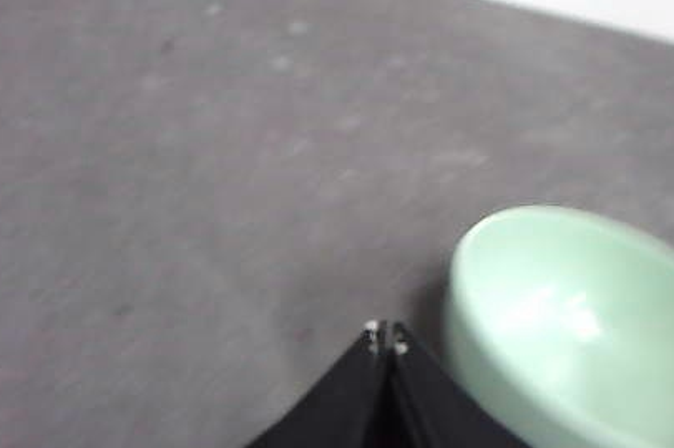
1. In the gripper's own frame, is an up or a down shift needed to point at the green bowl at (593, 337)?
Go down.
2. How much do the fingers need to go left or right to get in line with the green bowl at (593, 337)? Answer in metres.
0.098 metres right or so.
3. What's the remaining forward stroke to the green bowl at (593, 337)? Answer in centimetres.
Looks like 19.6 centimetres.
